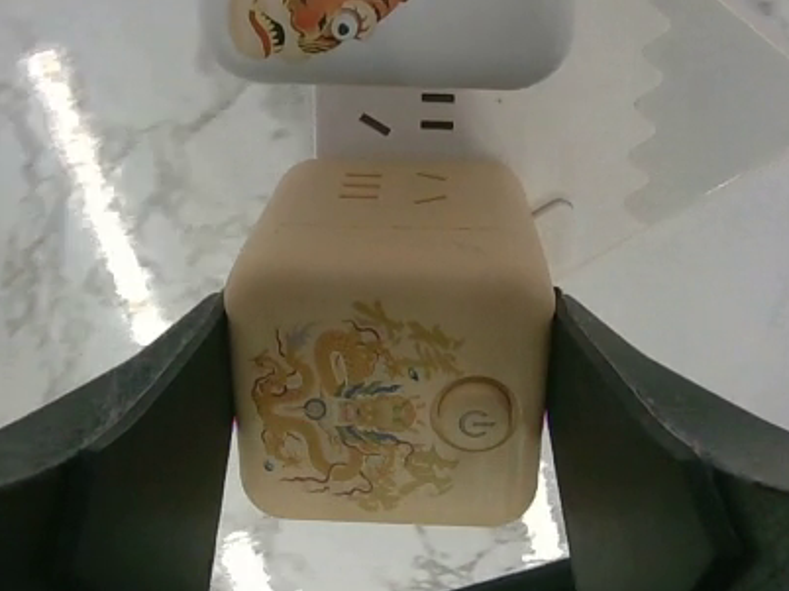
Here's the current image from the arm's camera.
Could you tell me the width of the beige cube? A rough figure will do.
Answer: 5 centimeters
